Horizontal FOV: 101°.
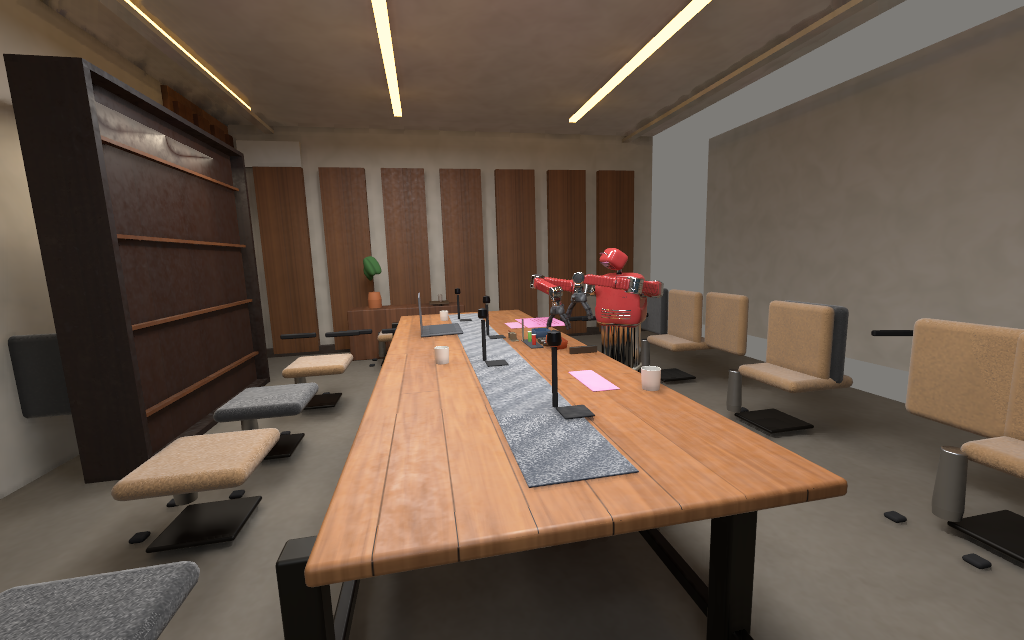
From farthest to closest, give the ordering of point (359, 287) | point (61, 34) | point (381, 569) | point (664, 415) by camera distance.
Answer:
point (359, 287) > point (61, 34) > point (664, 415) > point (381, 569)

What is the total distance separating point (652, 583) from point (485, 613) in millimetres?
694

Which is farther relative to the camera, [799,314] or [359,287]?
[359,287]

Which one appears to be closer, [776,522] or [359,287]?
[776,522]

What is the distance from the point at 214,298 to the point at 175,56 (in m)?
2.119

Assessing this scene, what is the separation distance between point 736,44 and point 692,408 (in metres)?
4.038

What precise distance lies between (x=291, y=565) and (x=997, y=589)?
255.8cm

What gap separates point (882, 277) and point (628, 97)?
3596mm

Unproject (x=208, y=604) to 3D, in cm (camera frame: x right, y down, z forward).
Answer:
(-122.7, 115.0, 171.3)

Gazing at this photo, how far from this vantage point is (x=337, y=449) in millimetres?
3099

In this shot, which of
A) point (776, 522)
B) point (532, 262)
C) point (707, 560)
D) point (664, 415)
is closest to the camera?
point (664, 415)

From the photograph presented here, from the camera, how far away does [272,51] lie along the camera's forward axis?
387.7cm

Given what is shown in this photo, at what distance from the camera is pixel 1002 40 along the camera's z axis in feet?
12.094

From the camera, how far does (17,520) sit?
7.662 ft

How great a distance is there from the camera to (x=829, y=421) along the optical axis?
10.905 ft

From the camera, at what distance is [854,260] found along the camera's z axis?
5.064 metres

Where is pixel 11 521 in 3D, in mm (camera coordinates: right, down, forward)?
(-2749, 1107, 2328)

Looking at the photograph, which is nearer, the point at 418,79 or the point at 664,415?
the point at 664,415

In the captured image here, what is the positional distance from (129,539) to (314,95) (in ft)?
15.310

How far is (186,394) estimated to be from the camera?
11.055ft

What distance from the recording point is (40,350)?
2700 mm

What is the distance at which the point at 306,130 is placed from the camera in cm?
604.2

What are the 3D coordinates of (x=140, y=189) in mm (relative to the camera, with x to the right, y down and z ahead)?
(-2666, -937, 3041)
